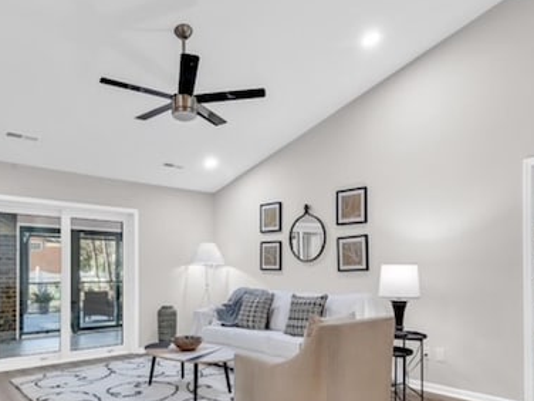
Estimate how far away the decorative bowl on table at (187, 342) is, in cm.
411.7
